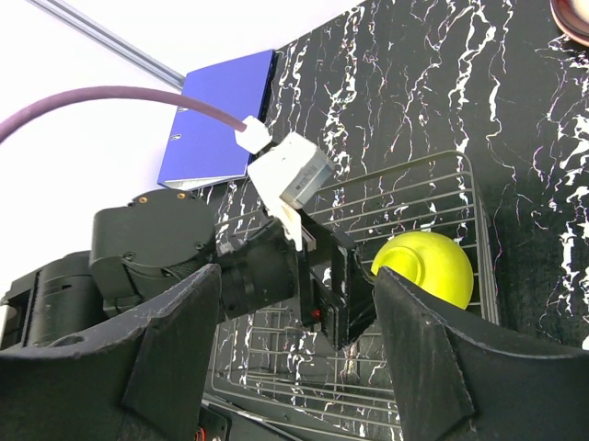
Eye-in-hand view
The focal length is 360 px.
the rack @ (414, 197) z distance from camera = 0.47 m.
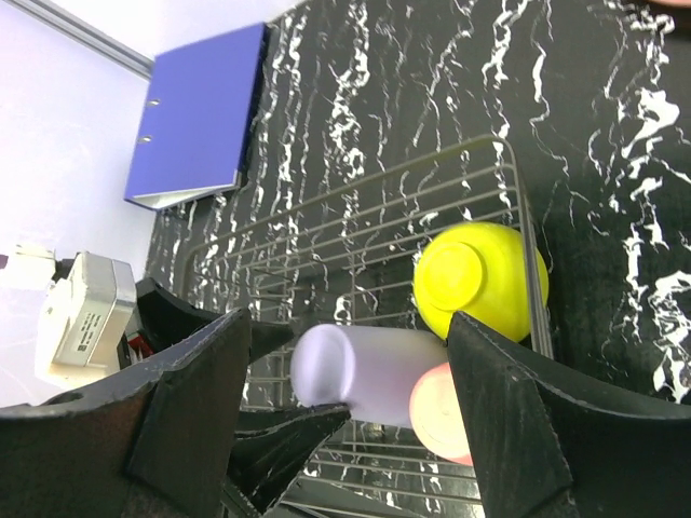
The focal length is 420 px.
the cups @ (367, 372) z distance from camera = 0.28 m.
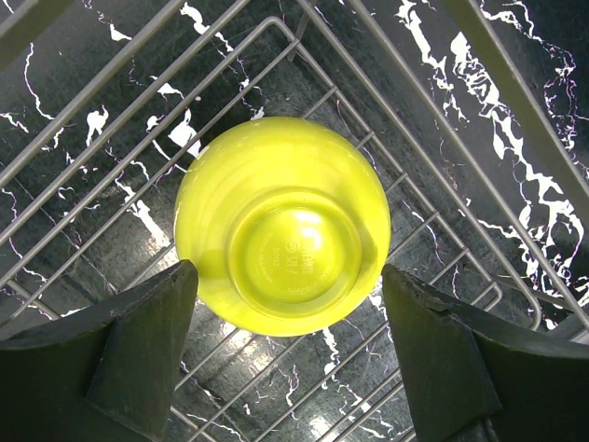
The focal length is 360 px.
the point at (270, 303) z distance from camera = 0.14 m.
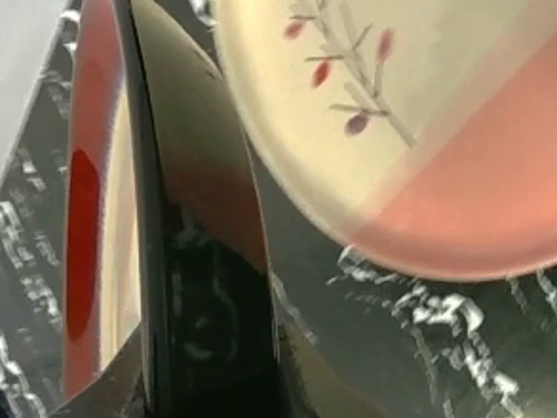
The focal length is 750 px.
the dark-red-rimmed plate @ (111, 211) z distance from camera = 0.25 m.
